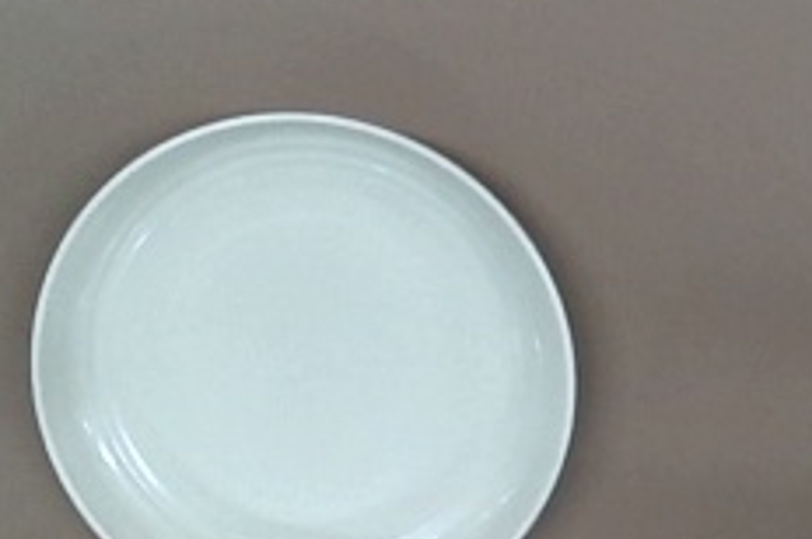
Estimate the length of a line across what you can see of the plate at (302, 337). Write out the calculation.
Physical size ≈ 19.8 cm
Edges: (33, 374), (572, 374)
Size in the image = 572 − 33 = 539 px
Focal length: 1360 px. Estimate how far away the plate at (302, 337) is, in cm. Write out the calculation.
Depth = focal length × physical size ÷ size in the image = 1360 × 19.8 ÷ 539 = 50.0 cm
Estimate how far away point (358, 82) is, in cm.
49.0
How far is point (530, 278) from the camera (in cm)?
48.5
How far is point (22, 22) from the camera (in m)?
0.489
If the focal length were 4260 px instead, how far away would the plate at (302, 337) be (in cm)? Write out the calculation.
Depth = focal length × physical size ÷ size in the image = 4260 × 19.8 ÷ 539 = 156.5 cm
